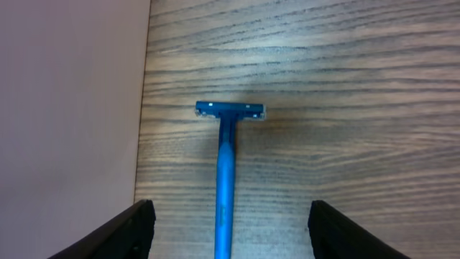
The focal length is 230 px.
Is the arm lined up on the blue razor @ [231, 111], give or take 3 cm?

yes

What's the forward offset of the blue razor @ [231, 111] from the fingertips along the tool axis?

approximately 6.6 cm

